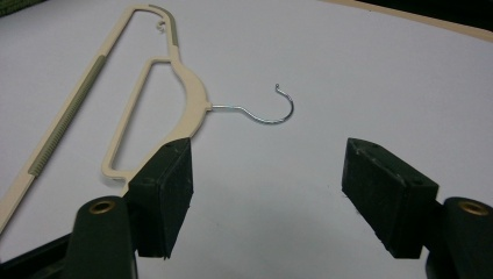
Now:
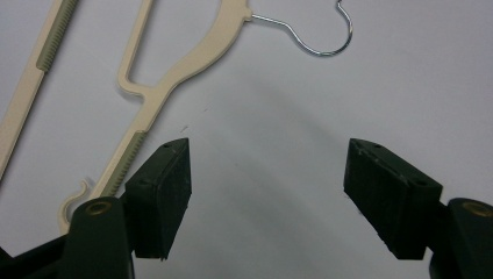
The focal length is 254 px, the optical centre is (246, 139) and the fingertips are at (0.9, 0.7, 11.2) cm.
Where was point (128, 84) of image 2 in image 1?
[111, 171]
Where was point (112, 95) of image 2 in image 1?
[95, 185]
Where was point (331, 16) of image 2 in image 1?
[274, 97]
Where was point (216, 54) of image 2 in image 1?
[187, 136]
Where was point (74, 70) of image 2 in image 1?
[63, 170]
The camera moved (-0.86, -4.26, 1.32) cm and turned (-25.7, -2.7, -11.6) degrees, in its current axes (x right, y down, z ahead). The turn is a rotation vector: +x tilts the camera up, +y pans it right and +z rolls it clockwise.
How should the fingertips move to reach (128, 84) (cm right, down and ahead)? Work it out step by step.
Match in image 1: (111, 171)
Lens distortion: small
With the camera's turn undone = (111, 171) rotated by (25.7, 2.7, 11.6) degrees = (125, 26)
Parallax in y = 26 - 84 = -58 px
Pixels from centre = 26 - 139 = -113 px
Depth = (focal length · move down - pixels from centre · move ahead) / parallax = (254 · (-4.26) - (-113) · 1.32) / (-58) = (-1082.04 - (-149.16)) / (-58) = -932.88 / (-58) = 16.1 cm
Right of the camera = (x - centre x) · depth / focal length = (128 - 246) · 16.1 / 254 = -7.5 cm
Down from the camera = (y - centre y) · depth / focal length = (84 - 139) · 16.1 / 254 = -3.5 cm
From the fingertips = (right, down, depth) - fingertips = (-7.5, -3.5, 16.1) - (0.9, 0.7, 11.2) = (-8.4, -4.2, 4.9) cm
If I closed now, would that point be between the fingertips? no
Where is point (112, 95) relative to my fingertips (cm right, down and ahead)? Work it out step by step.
Match in image 1: (95, 185)
Lens distortion: small
With the camera's turn undone = (95, 185) rotated by (25.7, 2.7, 11.6) degrees = (110, 38)
Parallax in y = 38 - 95 = -57 px
Pixels from centre = 38 - 139 = -101 px
Depth = (focal length · move down - pixels from centre · move ahead) / parallax = (254 · (-4.26) - (-101) · 1.32) / (-57) = (-1082.04 - (-133.32)) / (-57) = -948.72 / (-57) = 16.6 cm
Right of the camera = (x - centre x) · depth / focal length = (112 - 246) · 16.6 / 254 = -8.8 cm
Down from the camera = (y - centre y) · depth / focal length = (95 - 139) · 16.6 / 254 = -2.9 cm
From the fingertips = (right, down, depth) - fingertips = (-8.8, -2.9, 16.6) - (0.9, 0.7, 11.2) = (-9.7, -3.6, 5.4) cm
If I closed now, would that point be between the fingertips? no
